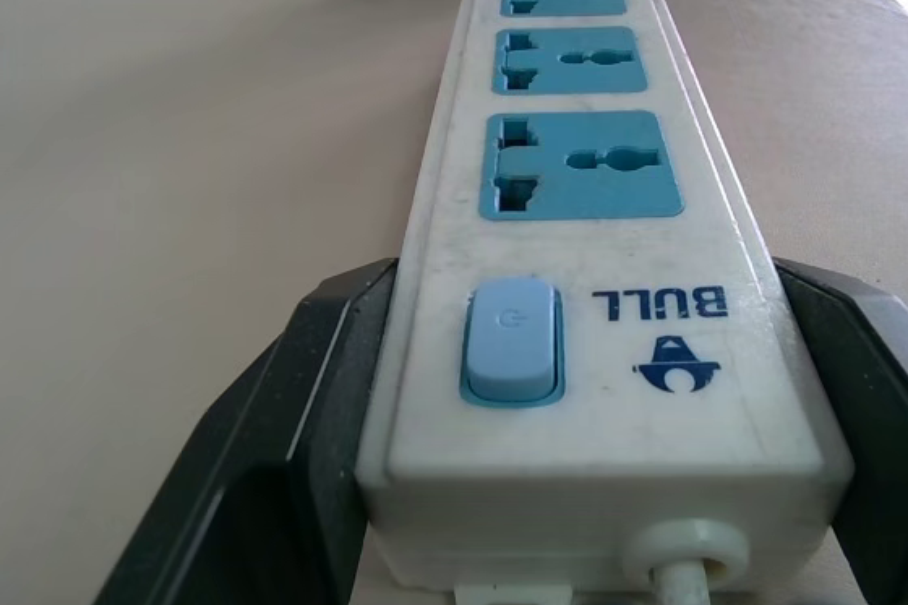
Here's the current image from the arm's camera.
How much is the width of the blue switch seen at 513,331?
about 1.1 cm

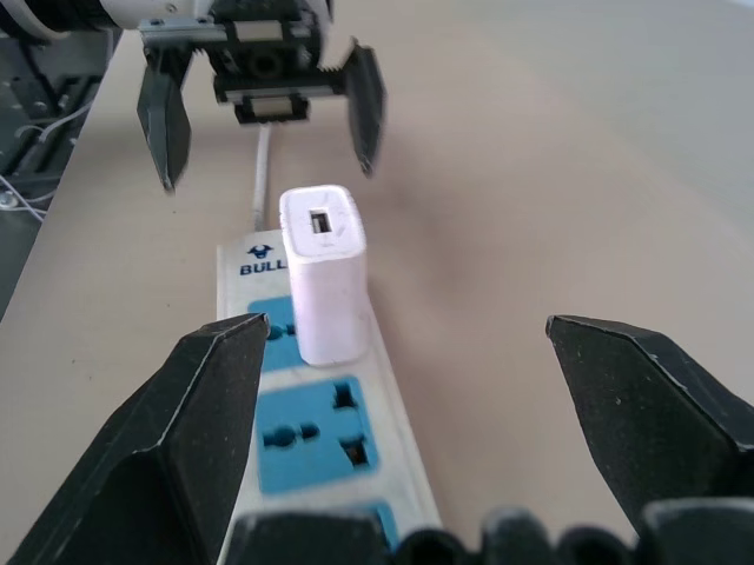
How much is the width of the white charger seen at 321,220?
about 2.5 cm

